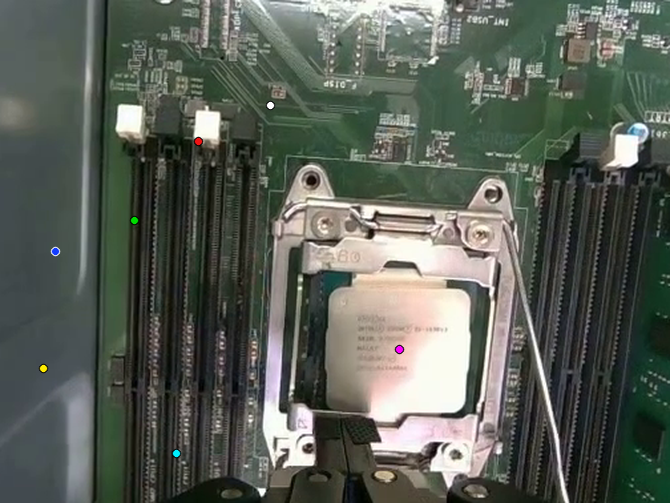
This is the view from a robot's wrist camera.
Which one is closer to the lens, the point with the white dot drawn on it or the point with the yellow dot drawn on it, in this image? point with the yellow dot drawn on it
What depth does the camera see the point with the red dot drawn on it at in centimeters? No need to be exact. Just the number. 14
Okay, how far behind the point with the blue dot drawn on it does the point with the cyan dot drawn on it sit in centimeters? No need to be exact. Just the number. 3
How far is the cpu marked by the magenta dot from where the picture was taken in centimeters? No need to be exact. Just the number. 16
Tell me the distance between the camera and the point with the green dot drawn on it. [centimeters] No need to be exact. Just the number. 16
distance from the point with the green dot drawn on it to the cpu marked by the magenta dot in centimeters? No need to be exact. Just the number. 9
